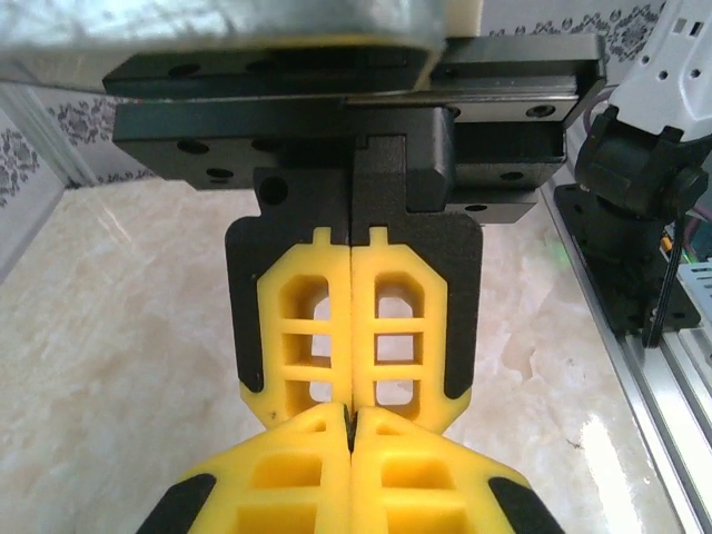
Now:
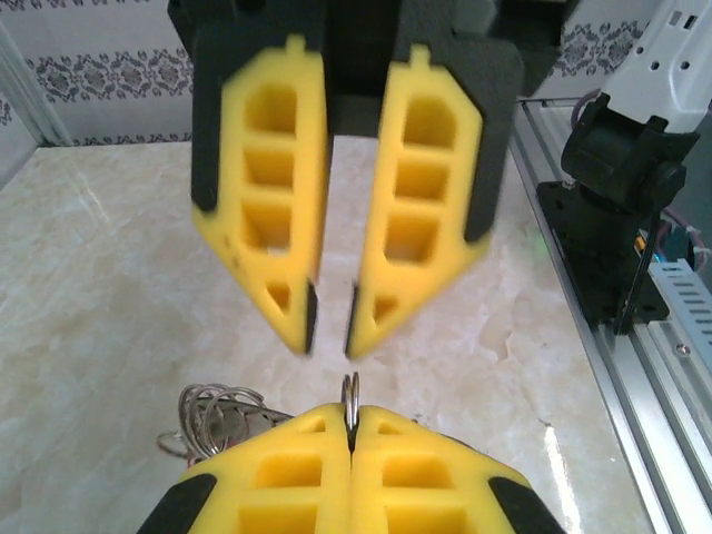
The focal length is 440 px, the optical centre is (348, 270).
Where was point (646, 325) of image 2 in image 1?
[677, 333]
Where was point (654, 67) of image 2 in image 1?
[663, 76]
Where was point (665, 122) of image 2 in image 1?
[680, 132]
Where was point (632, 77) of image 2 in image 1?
[639, 88]
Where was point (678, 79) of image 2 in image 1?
[689, 88]
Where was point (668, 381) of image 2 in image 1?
[702, 391]
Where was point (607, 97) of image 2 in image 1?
[616, 109]
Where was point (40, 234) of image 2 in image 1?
[74, 277]
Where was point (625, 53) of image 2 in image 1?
[639, 41]
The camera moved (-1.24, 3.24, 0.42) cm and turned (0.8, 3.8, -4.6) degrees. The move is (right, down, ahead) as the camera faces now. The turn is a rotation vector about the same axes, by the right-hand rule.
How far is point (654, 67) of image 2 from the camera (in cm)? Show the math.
Match in image 1: (663, 76)
Lens distortion: small
Corrected for the turn = (663, 76) rotated by (-0.8, -3.8, 4.6) degrees = (633, 115)
Shift in y = 115 - 67 = 48 px
Pixels from centre = 115 - 270 = -155 px
Depth = (focal length * move down - pixels from centre * move ahead) / shift = (440 * 3.24 - (-155) * 0.42) / 48 = (1425.6 - (-65.1)) / 48 = 1490.7 / 48 = 31.1 cm
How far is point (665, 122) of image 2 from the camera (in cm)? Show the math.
Match in image 1: (680, 132)
Lens distortion: small
Corrected for the turn = (680, 132) rotated by (-0.8, -3.8, 4.6) degrees = (644, 169)
Shift in y = 169 - 122 = 47 px
Pixels from centre = 169 - 270 = -101 px
Depth = (focal length * move down - pixels from centre * move ahead) / shift = (440 * 3.24 - (-101) * 0.42) / 47 = (1425.6 - (-42.42)) / 47 = 1468.02 / 47 = 31.2 cm
